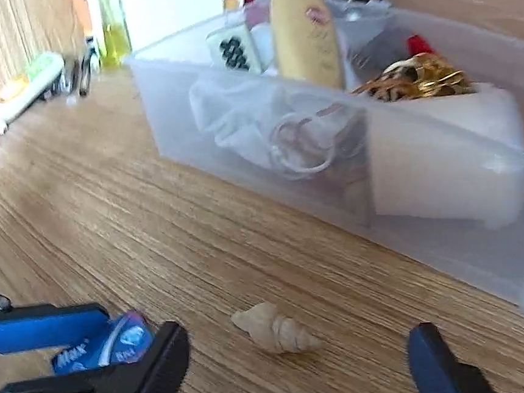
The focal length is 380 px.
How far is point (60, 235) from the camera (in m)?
0.192
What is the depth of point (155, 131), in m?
0.222
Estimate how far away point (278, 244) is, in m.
0.182
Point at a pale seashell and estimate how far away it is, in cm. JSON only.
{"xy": [276, 328], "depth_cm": 14.8}
